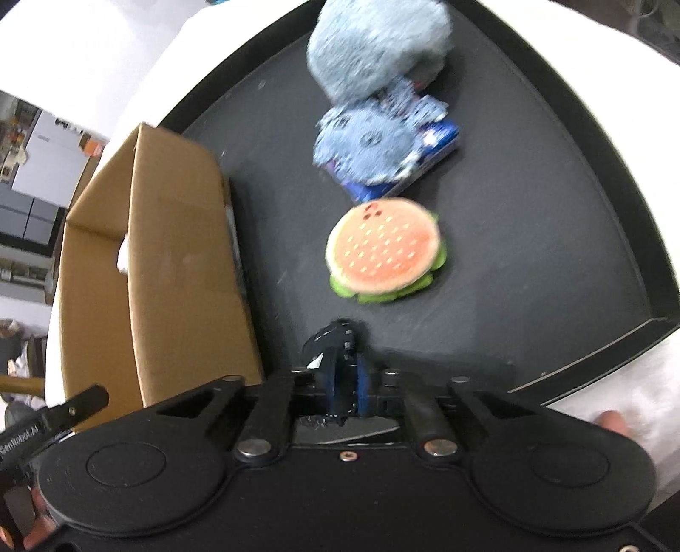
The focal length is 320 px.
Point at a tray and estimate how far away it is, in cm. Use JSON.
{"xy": [552, 212], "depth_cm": 14.3}
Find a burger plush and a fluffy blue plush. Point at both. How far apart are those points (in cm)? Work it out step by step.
Burger plush: at (384, 251), depth: about 14.9 cm
Fluffy blue plush: at (378, 42), depth: about 12.9 cm
Gap across the image: about 10.9 cm
Depth gap = 14.9 - 12.9 = 2.0 cm
Distance = sqrt(gap across the image^2 + depth gap^2) = sqrt(10.9^2 + 2.0^2) = 11.1 cm
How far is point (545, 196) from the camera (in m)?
0.14
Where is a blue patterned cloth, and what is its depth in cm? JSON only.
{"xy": [365, 144], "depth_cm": 14.8}
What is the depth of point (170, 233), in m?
0.16
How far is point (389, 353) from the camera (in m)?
0.17
